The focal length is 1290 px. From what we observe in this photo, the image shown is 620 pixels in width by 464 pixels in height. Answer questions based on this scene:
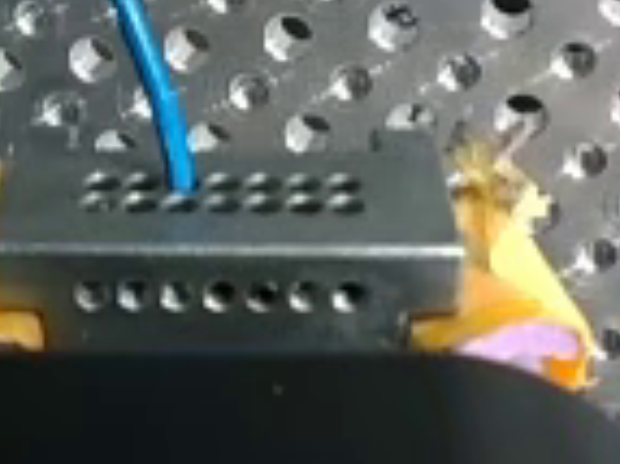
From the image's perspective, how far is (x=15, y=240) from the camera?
0.12m

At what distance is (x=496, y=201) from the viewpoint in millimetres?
130

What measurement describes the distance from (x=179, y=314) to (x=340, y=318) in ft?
0.05

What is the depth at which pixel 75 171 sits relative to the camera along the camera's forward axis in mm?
127

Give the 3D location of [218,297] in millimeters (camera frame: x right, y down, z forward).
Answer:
(-8, 6, 118)

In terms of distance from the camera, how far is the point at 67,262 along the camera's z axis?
11.6 centimetres

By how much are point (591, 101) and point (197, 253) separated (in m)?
0.14

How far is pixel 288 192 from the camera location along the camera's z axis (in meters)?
0.12

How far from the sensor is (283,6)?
23.8 centimetres

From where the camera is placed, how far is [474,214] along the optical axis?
0.13m

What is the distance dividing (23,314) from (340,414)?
47mm

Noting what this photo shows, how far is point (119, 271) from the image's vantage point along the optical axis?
0.12m

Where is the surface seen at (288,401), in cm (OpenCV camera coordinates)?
(-0.1, 1.1, 8.3)

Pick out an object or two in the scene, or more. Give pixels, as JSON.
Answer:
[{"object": "grey metal connector", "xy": [214, 214]}]
